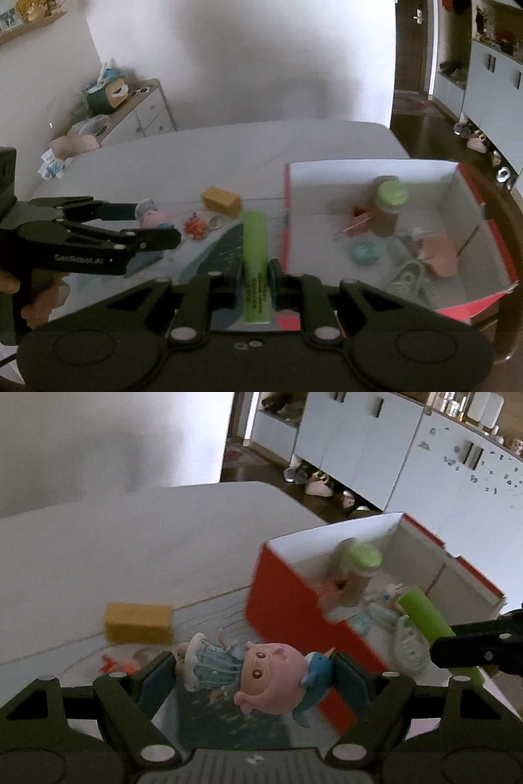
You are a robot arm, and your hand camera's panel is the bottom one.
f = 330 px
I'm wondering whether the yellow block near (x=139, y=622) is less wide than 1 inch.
No
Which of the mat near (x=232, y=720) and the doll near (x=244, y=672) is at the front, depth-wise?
The doll
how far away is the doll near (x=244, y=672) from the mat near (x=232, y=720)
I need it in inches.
About 7.6 inches
